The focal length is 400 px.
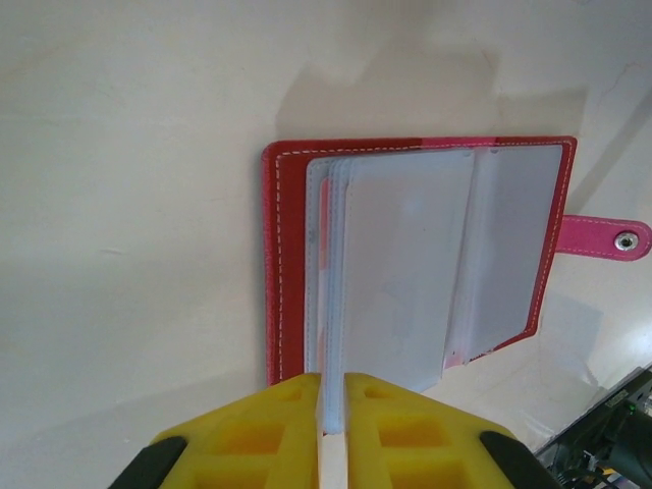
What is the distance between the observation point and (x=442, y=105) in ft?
0.452

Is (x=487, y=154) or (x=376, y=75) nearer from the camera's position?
(x=376, y=75)

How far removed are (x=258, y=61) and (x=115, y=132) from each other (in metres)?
0.037

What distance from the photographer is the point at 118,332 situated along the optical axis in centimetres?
9.7

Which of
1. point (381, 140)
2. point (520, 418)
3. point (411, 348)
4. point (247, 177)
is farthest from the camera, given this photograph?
point (520, 418)

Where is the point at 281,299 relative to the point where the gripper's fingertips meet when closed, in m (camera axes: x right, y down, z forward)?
(-0.014, -0.019, 0.021)

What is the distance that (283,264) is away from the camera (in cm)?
11.1

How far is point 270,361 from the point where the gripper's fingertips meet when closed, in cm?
3.3

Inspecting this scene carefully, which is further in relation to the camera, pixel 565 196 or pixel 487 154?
pixel 565 196

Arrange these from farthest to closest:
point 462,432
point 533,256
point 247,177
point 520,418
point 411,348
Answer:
point 520,418, point 533,256, point 411,348, point 247,177, point 462,432

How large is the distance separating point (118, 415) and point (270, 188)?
71 millimetres

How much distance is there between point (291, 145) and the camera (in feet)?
0.345

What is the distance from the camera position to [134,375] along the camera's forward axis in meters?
0.102

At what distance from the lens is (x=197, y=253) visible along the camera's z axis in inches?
4.03

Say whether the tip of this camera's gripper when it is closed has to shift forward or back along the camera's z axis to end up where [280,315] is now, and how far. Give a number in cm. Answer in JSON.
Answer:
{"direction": "forward", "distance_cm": 2.2}

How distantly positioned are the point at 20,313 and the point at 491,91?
161mm

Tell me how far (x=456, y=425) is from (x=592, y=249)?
0.607 ft

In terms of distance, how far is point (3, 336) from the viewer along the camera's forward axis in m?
0.083

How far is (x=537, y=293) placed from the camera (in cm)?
20.4

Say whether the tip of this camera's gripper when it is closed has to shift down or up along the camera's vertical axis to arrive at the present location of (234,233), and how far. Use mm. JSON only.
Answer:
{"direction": "up", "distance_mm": 38}

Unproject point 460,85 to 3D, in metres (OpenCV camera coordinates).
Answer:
(0.047, -0.056, 0.140)

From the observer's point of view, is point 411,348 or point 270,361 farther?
point 411,348

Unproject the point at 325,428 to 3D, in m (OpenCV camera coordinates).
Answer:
(0.000, 0.063, 0.136)

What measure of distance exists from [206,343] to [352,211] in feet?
0.181

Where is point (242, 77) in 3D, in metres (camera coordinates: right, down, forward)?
(-0.020, -0.040, 0.096)

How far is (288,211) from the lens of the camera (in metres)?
0.107

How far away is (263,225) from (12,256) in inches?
2.19
